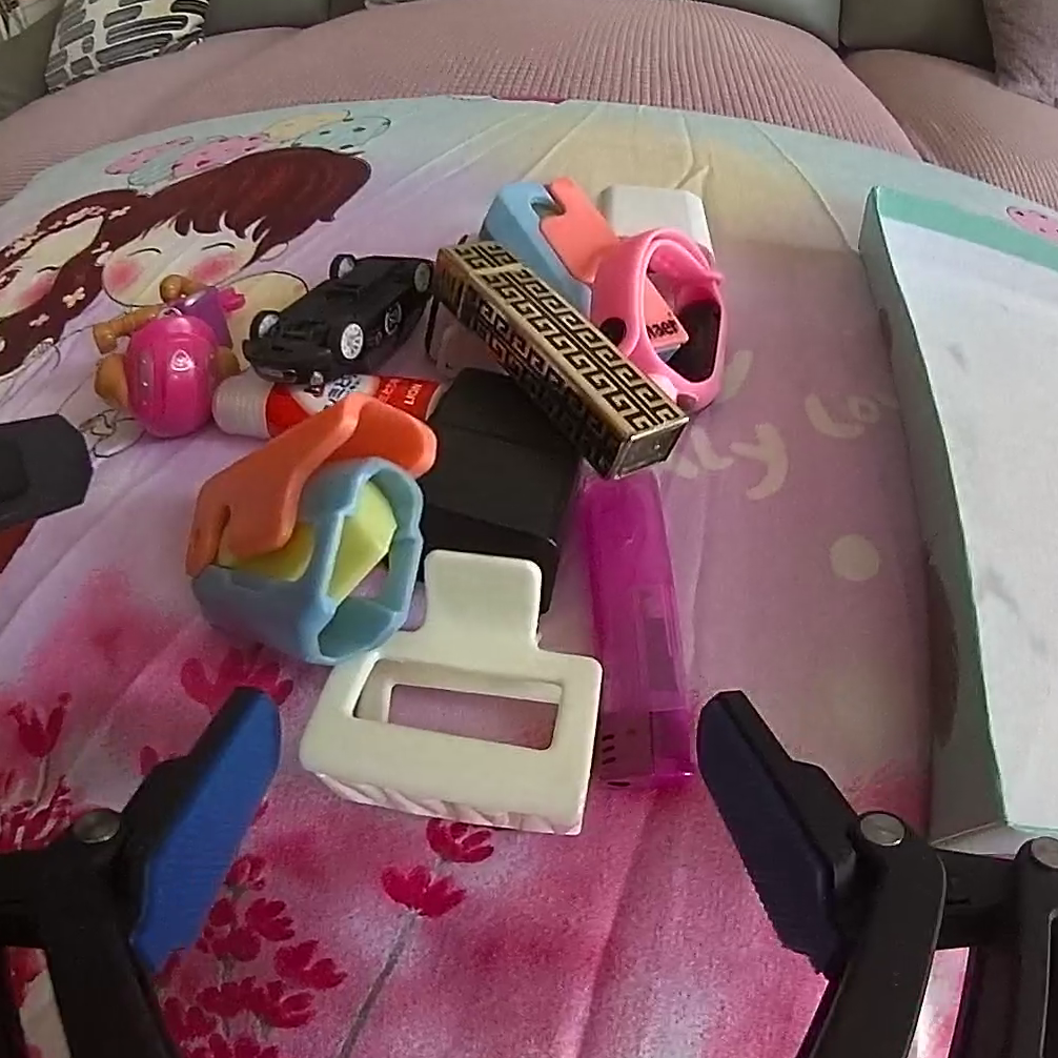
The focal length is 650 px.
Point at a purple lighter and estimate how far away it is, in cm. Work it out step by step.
Position in the image: (637, 621)
Edges: (593, 634), (681, 628)
Size in the image = √((681 - 593)² + (634 - 628)²) = 88 px
True size ≈ 2.0 cm
Depth = focal length × true size / size in the image = 650 × 2.0 / 88 = 14.8 cm
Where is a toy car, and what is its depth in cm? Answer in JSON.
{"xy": [341, 316], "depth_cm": 18.1}
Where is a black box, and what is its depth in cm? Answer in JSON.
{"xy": [499, 479], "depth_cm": 14.3}
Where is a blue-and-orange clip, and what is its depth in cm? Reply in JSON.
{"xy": [314, 531], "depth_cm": 11.4}
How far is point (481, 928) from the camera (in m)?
0.109
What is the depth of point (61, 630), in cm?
15.7
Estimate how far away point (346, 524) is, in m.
0.109
